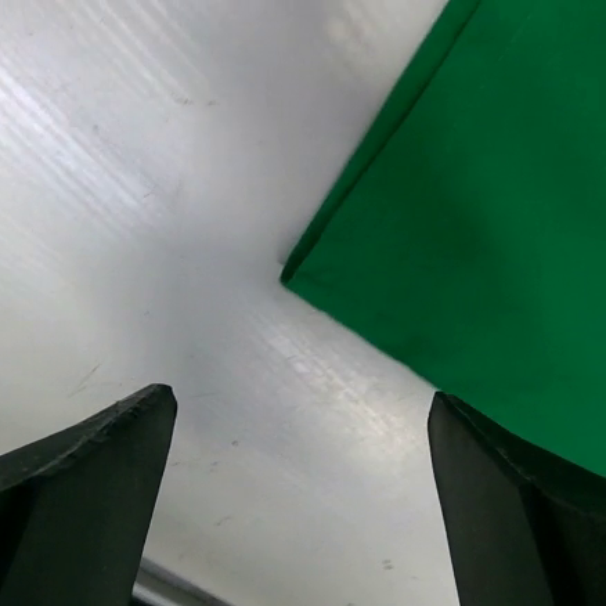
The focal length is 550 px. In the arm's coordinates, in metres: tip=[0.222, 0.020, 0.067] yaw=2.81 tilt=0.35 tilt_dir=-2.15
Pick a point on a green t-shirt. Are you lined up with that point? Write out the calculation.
Green t-shirt: at (537, 231)
Where the gripper would land: (291, 299)
Error right in the image ≈ 0.085 m
Error up in the image ≈ 0.026 m
Image right, in the arm's axes = (cos(yaw), sin(yaw)) = (cos(2.81), sin(2.81)) = (-0.946, 0.326)
Image up, in the arm's axes = (-sin(yaw), cos(yaw)) = (-0.326, -0.946)
Move = error right × image right + error up × image up = 0.085 × (-0.946, 0.326) + 0.026 × (-0.326, -0.946) = (-0.089, 0.003) m
Target = tip + move = (0.222, 0.020) + (-0.089, 0.003) = (0.133, 0.023) m
Length of the move = √((-0.089)² + 0.003²) = 0.089 m
Lined up (within 0.02 m)? 0.089 ≥ 0.02, so no
